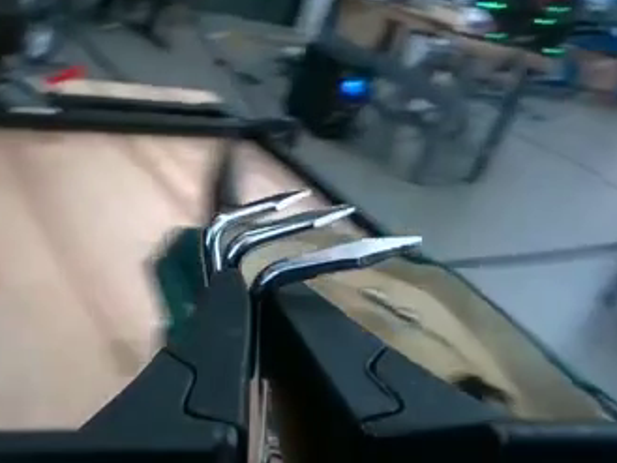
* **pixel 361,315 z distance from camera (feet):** 1.1
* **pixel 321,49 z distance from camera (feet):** 12.2
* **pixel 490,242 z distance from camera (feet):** 10.2
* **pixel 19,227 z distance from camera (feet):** 1.6
